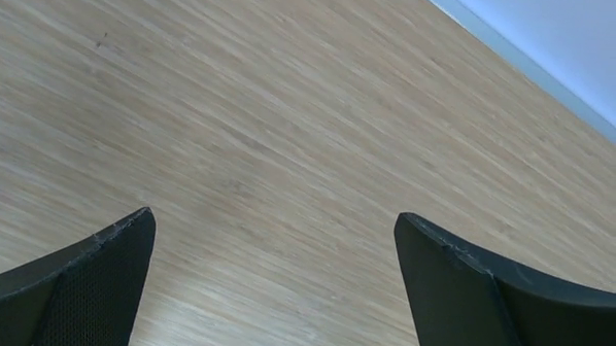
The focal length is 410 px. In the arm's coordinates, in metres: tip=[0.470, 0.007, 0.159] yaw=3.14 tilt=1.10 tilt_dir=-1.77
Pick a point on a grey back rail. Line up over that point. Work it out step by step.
Grey back rail: pixel (492, 35)
Where the gripper would land: (205, 231)
Gap right in the picture ≈ 0.284 m
Gap up in the picture ≈ 0.200 m
Picture right, in the arm's axes = (cos(yaw), sin(yaw)) = (cos(3.14), sin(3.14)) = (-1.000, 0.002)
Picture up, in the arm's axes = (-sin(yaw), cos(yaw)) = (-0.002, -1.000)
Move = gap right · picture right + gap up · picture up = 0.284 · (-1.000, 0.002) + 0.200 · (-0.002, -1.000) = (-0.284, -0.199) m
Goal = tip + move = (0.470, 0.007) + (-0.284, -0.199) = (0.186, -0.192) m
Length of the move = √((-0.284)² + (-0.199)²) = 0.347 m
Lined up already (within 0.02 m)? 0.347 ≥ 0.02, so no
